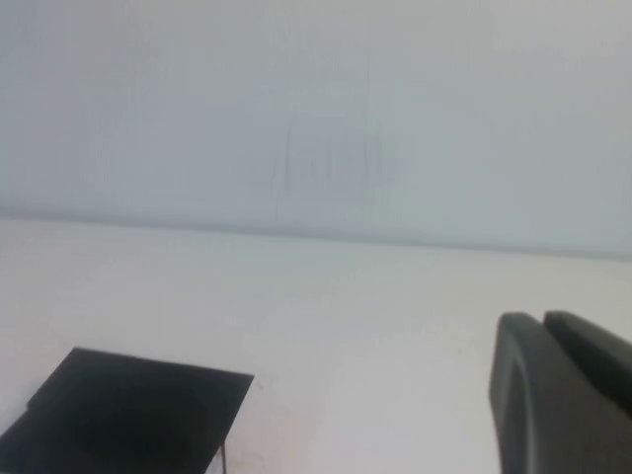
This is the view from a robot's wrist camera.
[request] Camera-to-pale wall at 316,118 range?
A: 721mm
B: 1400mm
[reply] A
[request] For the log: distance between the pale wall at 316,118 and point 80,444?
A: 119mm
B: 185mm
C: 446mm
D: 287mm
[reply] C
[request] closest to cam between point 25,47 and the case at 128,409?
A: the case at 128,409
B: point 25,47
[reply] A
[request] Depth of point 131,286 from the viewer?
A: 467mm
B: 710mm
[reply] B
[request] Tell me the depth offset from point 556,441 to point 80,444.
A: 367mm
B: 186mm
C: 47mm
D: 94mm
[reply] A
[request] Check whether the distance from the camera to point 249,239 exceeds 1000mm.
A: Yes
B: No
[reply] B
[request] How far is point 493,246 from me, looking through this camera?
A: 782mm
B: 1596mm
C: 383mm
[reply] A
